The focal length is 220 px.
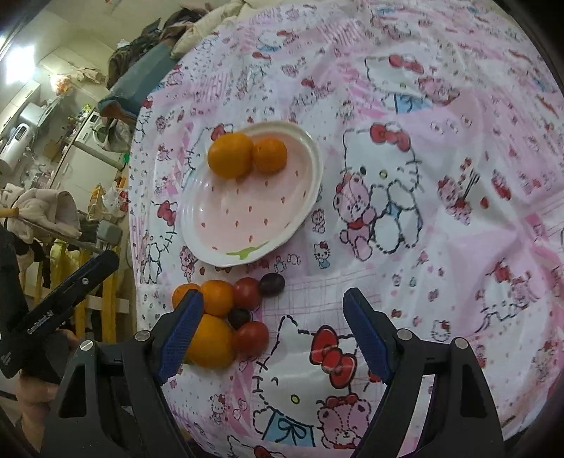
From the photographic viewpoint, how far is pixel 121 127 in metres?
0.603

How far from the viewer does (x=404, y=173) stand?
0.167 m

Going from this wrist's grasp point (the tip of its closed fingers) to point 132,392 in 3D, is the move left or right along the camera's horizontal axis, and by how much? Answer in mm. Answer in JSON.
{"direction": "left", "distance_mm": 43}

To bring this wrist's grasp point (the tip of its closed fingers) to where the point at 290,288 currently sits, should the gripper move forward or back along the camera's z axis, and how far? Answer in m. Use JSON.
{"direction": "forward", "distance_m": 0.074}

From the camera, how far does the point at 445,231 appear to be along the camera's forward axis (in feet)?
0.475

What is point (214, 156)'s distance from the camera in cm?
25.5

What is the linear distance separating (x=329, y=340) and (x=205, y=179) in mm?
263

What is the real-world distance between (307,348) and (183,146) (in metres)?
0.383

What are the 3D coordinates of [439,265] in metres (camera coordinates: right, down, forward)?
(0.131, 0.024, 0.135)

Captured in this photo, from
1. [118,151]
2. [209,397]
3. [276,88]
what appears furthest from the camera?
[118,151]

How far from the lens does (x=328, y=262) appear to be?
0.621ft

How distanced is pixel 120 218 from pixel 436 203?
2174 millimetres

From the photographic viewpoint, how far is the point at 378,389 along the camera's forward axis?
0.384 feet

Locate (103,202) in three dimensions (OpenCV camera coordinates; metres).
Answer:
(-1.526, -0.289, 1.501)

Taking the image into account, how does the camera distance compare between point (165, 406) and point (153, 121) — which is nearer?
point (165, 406)

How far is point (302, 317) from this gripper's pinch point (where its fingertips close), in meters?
0.073

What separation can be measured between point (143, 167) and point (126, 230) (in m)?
1.458

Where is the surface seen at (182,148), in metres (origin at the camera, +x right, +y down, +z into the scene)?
(-0.172, -0.161, 0.360)

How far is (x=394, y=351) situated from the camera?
0.063m

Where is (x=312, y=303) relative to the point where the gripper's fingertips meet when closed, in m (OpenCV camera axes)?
(0.034, 0.025, 0.057)

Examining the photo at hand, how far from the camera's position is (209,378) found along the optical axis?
203mm

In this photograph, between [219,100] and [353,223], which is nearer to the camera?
[353,223]

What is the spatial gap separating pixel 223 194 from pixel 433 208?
0.255m

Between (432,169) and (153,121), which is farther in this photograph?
(153,121)

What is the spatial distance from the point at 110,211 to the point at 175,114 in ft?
5.579

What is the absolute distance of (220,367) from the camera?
0.622 ft

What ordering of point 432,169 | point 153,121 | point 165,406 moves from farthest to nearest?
point 153,121 → point 432,169 → point 165,406
